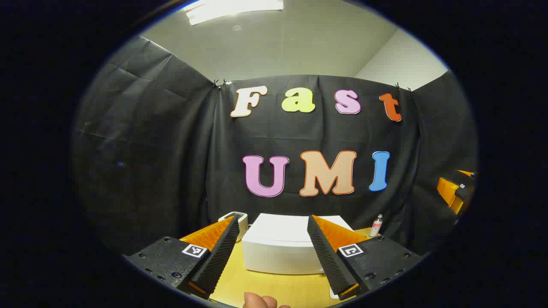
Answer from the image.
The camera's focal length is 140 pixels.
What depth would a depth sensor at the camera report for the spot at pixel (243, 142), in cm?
87.7
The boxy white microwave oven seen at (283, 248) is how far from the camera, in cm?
31.7
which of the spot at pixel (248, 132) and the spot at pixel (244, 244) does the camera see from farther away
spot at pixel (248, 132)
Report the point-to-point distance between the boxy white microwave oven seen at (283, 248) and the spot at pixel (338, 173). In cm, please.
56.6
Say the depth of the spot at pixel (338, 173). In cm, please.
72.2
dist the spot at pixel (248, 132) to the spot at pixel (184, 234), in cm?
92.0
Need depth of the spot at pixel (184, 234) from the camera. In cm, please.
60.9
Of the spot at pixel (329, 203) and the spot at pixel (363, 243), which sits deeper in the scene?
spot at pixel (329, 203)
